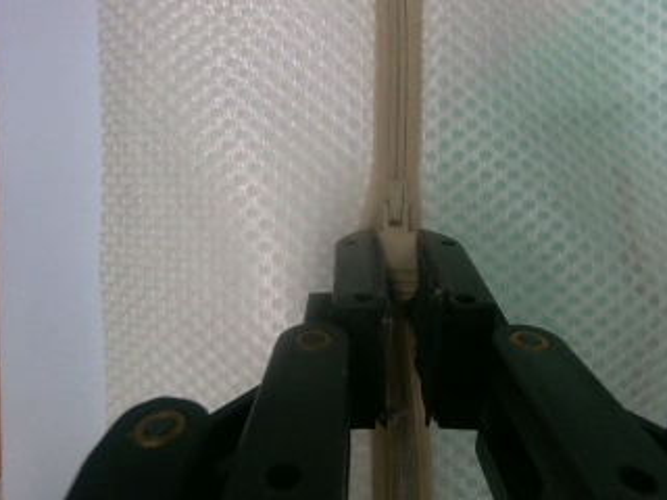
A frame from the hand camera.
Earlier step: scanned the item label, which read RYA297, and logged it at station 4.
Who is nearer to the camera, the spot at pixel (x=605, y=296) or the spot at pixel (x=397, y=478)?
spot at pixel (x=397, y=478)
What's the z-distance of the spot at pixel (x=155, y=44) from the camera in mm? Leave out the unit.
125
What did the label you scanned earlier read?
The label I scanned earlier read RYA297.
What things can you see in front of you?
Mesh fabric, a beige zipper, black gripper fingers
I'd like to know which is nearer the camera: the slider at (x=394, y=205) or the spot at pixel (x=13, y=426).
slider at (x=394, y=205)
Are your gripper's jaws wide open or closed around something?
Closed around something
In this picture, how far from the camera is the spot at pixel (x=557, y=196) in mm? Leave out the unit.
120
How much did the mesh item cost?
Can't tell from the photo
